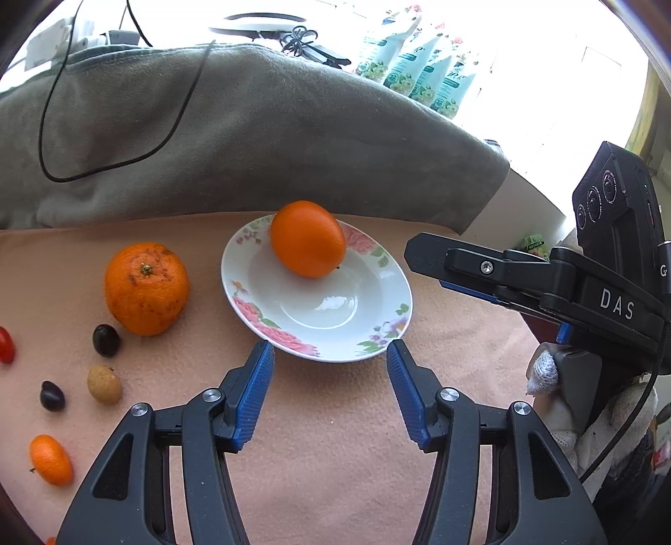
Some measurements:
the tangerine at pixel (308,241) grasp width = 7.2 cm.
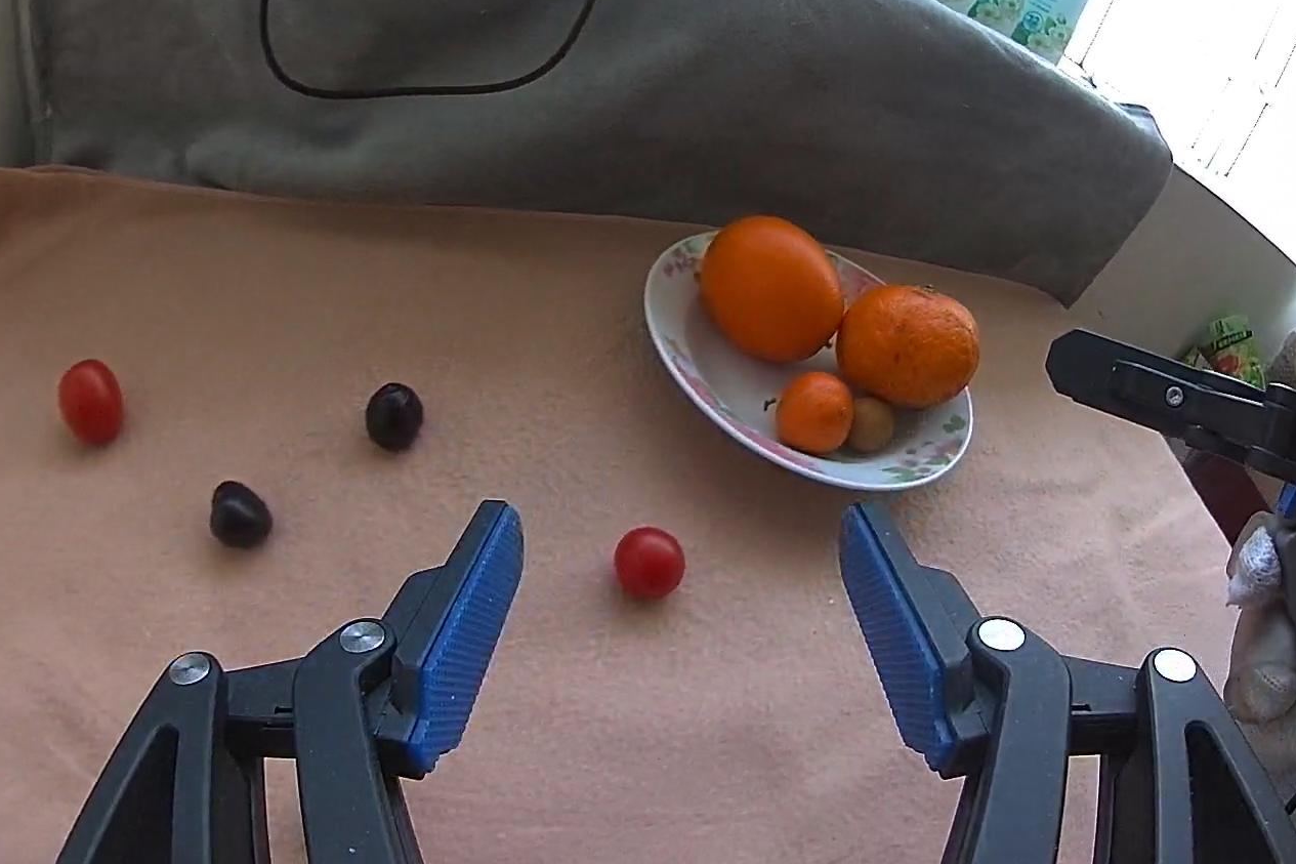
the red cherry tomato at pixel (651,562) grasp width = 2.4 cm.
